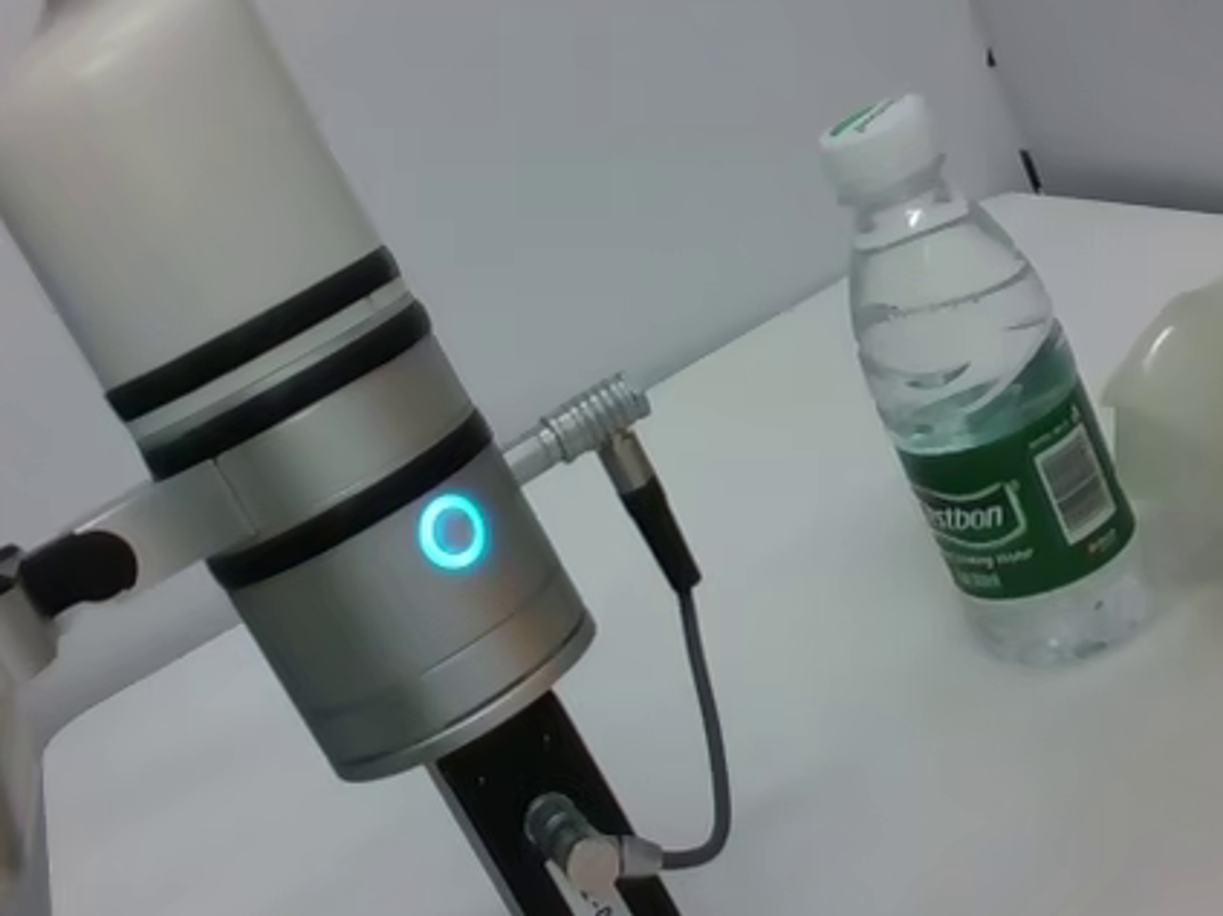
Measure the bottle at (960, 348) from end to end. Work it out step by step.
Actual size ≈ 18.0 cm
Opposite edges: (866, 111), (1083, 653)
Apparent size = √((1083 − 866)² + (653 − 111)²) = 584 px
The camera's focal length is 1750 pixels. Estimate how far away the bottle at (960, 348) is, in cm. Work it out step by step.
Distance = focal length × actual size / apparent size = 1750 × 18.0 / 584 = 53.9 cm
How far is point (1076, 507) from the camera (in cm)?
51.9
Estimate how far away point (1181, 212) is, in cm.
84.9
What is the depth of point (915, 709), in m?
0.561
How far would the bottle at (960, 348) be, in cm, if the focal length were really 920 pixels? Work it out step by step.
Distance = focal length × actual size / apparent size = 920 × 18.0 / 584 = 28.4 cm
